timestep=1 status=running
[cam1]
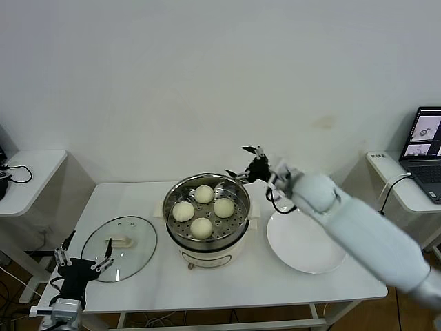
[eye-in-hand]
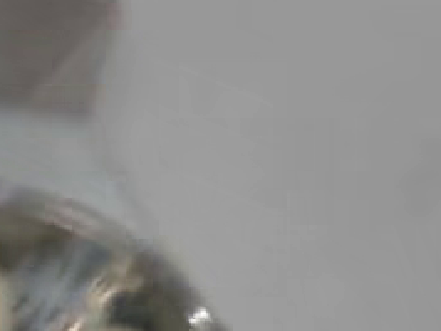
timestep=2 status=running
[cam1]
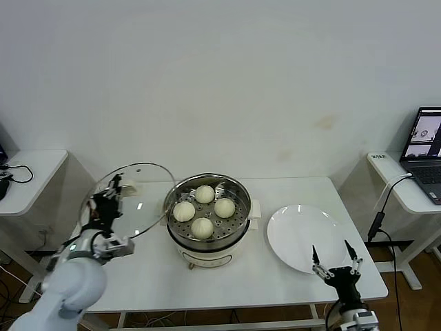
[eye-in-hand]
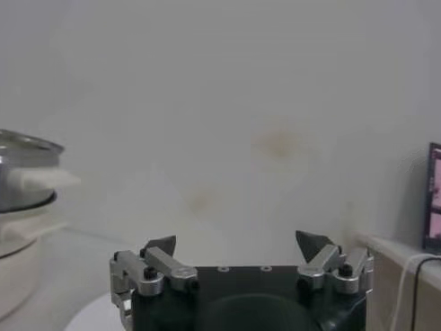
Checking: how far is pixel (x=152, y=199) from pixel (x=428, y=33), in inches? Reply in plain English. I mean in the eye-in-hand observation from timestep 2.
30.5 inches or so.

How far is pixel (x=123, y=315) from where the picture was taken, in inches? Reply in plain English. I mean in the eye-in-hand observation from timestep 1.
Pixel (x=123, y=315) sits about 15.1 inches away.

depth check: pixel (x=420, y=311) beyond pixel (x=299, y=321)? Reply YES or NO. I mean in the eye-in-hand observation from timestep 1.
NO

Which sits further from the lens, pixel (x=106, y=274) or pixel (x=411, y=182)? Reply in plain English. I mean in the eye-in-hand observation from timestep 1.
That's pixel (x=411, y=182).

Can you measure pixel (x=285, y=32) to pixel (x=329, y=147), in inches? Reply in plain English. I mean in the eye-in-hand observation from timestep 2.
About 11.7 inches.

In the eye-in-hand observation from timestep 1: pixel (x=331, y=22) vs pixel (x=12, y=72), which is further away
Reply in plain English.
That would be pixel (x=12, y=72).

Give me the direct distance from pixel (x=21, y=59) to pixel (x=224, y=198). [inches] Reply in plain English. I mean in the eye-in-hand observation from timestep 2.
Straight line: 22.7 inches.

